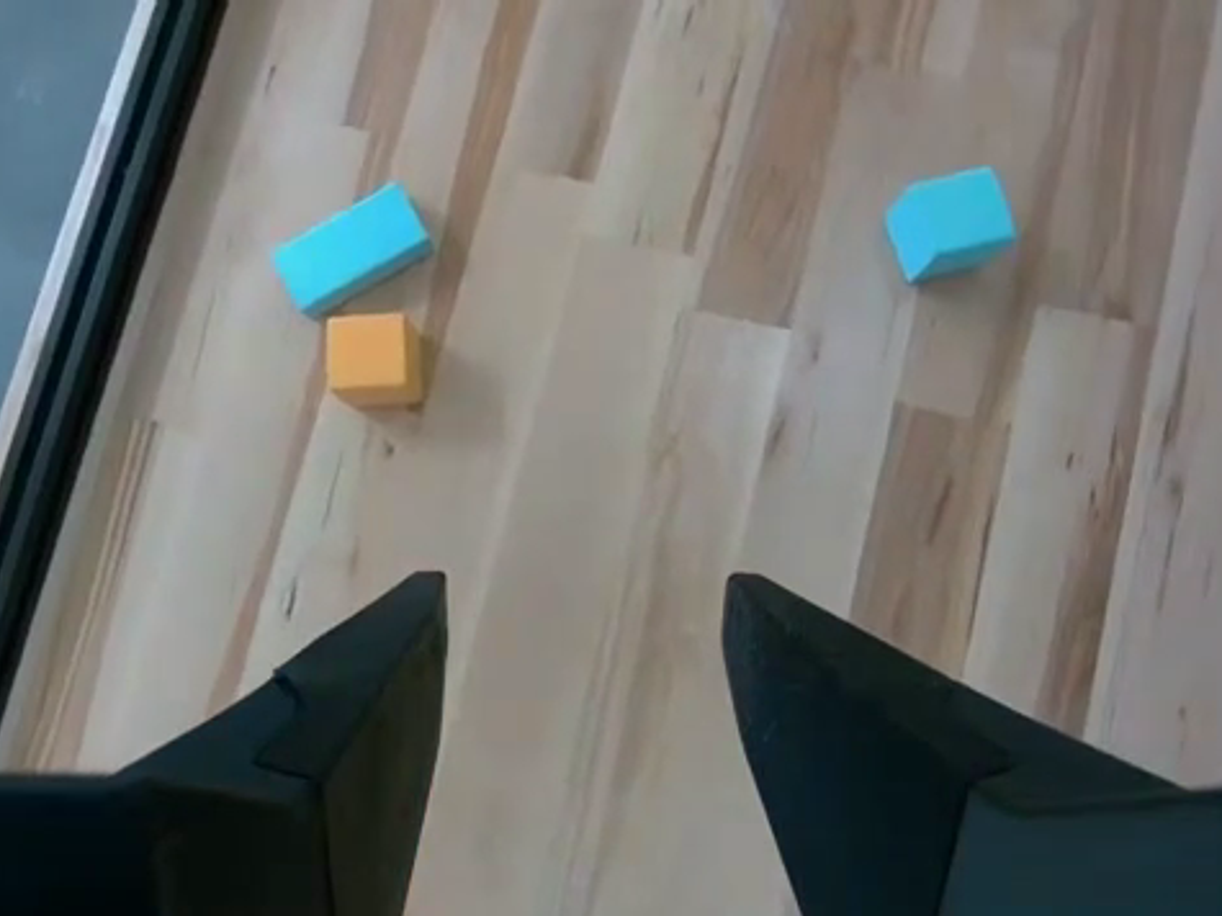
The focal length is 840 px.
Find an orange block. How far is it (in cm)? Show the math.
Position in the image: (376, 358)
Endpoints: (375, 315), (375, 410)
Size in pixels = 410 - 315 = 95 px
True size ≈ 3.8 cm
Distance from the camera = focal length × true size / size in pixels = 840 × 3.8 / 95 = 33.6 cm
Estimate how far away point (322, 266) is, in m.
0.34
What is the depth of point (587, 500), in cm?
33.1
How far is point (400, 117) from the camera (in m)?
0.36
